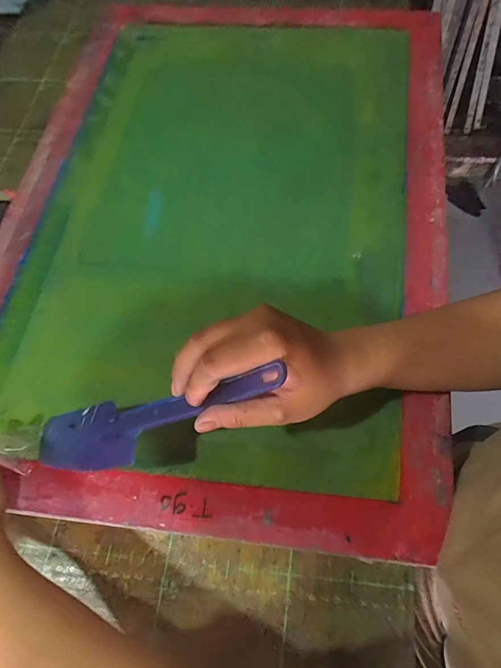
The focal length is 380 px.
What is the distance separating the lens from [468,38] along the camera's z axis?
1.256 meters

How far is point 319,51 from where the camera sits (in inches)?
22.35

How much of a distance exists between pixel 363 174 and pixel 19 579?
18.47 inches

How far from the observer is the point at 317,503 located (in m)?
0.280

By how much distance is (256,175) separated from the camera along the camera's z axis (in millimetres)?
445

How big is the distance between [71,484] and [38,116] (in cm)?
50.4

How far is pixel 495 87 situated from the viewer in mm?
1830

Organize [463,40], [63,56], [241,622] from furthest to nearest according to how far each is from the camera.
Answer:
[463,40], [63,56], [241,622]

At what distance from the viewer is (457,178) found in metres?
1.769

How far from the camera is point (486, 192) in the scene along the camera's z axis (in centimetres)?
170.7

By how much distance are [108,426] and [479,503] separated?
0.288m

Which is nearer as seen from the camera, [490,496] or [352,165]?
[490,496]

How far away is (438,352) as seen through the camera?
0.256 metres

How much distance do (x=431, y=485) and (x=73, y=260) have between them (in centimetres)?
40.8

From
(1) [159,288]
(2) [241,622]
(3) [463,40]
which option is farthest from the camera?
(3) [463,40]

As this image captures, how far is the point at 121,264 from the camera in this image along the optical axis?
0.426 meters

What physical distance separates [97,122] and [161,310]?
26.1 centimetres

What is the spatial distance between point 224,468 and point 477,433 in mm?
267

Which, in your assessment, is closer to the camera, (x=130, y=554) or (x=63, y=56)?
(x=130, y=554)

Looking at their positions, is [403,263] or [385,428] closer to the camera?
[385,428]

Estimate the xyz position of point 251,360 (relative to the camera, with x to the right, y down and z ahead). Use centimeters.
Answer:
(0.2, 1.9, 22.5)

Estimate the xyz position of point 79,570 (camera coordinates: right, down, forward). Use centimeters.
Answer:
(-14.1, 20.0, 30.6)

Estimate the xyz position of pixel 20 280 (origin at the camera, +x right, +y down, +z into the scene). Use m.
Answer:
(-0.228, -0.046, 0.422)
